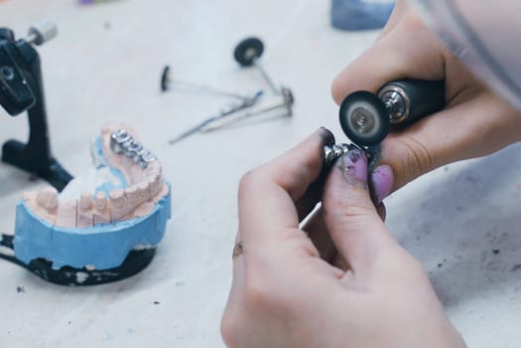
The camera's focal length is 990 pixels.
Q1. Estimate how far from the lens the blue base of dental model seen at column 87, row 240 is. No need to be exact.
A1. About 44 cm.

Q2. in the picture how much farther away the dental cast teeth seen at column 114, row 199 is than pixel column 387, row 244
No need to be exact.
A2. About 6 cm.

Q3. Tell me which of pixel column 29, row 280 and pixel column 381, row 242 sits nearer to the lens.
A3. Pixel column 381, row 242.

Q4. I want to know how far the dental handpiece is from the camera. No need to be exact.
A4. About 42 cm.

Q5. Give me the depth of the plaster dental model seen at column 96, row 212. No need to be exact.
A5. About 44 cm.

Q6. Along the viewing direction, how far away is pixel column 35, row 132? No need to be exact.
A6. About 53 cm.

